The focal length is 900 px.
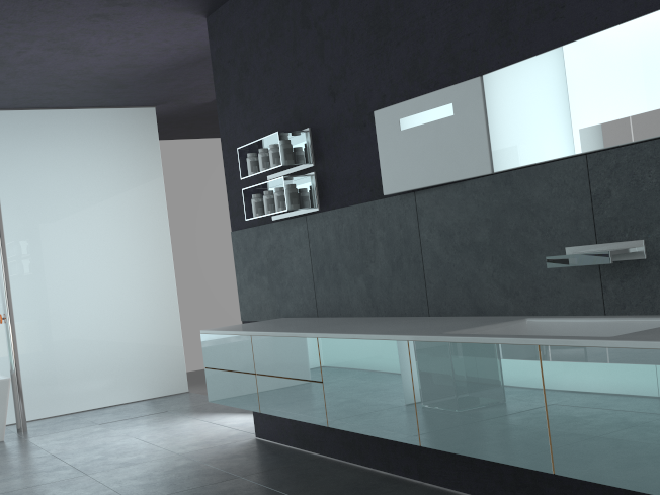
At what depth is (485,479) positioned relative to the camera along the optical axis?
5.24m

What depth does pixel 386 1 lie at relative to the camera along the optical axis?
18.5 ft

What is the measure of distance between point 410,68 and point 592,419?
2737mm

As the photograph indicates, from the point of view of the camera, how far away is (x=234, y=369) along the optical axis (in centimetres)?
638

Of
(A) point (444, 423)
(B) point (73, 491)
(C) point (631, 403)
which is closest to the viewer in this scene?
(C) point (631, 403)

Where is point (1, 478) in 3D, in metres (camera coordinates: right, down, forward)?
(-2.77, 1.95, 7.49)

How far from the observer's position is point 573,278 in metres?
4.46

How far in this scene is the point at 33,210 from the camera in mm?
10906

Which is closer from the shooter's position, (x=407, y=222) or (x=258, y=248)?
(x=407, y=222)

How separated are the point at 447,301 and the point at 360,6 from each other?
2.03 m

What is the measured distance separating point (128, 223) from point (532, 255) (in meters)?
7.72

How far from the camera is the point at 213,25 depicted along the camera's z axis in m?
7.94

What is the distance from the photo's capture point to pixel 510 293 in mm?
4870

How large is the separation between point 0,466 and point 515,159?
572cm

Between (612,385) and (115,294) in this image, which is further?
(115,294)

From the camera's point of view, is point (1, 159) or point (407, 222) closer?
point (407, 222)

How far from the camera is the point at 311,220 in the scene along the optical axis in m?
6.70

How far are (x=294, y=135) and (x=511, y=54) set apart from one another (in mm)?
2212

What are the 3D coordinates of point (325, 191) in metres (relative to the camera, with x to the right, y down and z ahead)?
(-0.03, -0.40, 6.52)

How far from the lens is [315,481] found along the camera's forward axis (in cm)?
616

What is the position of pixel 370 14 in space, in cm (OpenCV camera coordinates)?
(26, -150, 580)

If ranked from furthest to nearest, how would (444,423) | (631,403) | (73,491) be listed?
(73,491)
(444,423)
(631,403)

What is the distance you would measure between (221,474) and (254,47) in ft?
11.1
